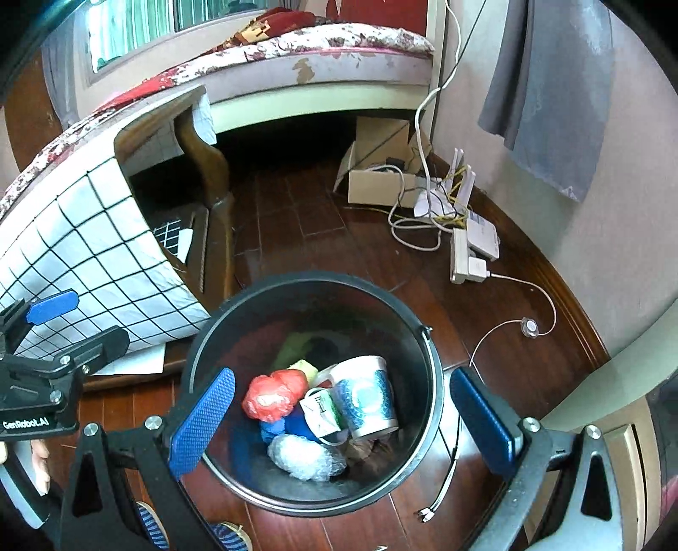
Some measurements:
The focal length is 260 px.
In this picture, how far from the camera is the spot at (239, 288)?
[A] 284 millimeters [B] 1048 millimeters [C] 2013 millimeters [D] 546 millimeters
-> [D]
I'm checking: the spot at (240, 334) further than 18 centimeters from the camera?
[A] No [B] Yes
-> [B]
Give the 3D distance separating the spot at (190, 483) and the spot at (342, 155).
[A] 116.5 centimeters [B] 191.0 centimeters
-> [A]
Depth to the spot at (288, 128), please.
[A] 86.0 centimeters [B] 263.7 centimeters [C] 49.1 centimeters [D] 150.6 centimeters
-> [A]
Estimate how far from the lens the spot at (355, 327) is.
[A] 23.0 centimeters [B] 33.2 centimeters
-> [B]
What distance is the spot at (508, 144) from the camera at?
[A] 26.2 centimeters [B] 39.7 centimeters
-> [B]
